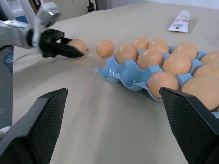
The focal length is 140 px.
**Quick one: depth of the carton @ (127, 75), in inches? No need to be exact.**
I'd say 10 in.

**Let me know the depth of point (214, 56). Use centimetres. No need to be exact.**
It's roughly 22 cm from the lens.

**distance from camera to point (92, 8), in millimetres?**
I'd estimate 1013 mm.

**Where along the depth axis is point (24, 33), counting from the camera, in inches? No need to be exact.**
Somewhere near 12 in.

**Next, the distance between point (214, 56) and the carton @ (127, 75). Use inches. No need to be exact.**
6 in

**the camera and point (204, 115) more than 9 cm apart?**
no

